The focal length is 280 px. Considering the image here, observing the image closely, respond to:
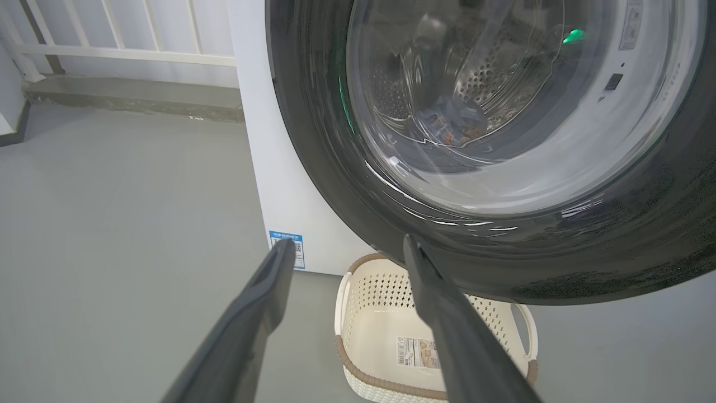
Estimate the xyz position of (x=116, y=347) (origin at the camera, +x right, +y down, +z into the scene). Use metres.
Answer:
(-0.362, 0.229, 0.391)

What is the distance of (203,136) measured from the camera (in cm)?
88.2

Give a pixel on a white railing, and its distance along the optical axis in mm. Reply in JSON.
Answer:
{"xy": [112, 50], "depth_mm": 899}

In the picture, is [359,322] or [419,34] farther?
[359,322]

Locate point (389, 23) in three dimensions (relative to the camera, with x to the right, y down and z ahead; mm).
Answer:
(37, -200, 310)

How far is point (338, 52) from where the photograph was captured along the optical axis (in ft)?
1.00

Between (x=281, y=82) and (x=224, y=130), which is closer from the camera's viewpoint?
(x=281, y=82)

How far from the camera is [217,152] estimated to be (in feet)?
2.68

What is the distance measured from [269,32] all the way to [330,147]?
0.14 metres

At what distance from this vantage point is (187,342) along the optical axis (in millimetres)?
413

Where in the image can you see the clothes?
(453, 120)

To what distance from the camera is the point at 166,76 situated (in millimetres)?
975

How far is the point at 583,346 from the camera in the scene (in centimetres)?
48.4

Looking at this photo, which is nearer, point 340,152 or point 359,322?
point 340,152

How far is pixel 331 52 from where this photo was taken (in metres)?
0.30

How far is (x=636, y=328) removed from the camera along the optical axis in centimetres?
52.6

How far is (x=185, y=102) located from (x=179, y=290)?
0.70m

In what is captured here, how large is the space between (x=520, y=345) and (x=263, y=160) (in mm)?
443

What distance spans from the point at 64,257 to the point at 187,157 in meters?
0.39
